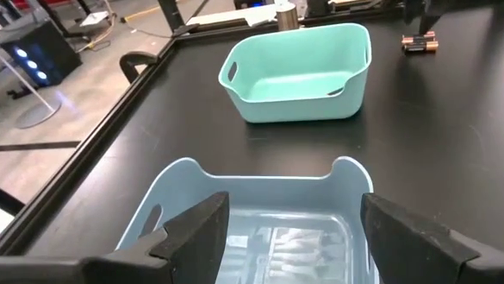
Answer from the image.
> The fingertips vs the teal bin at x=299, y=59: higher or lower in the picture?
lower
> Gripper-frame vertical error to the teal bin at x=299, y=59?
50 mm up
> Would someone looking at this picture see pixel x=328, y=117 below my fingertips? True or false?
false
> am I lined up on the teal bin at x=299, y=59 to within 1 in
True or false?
false
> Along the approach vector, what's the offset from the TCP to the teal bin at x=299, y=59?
434 mm
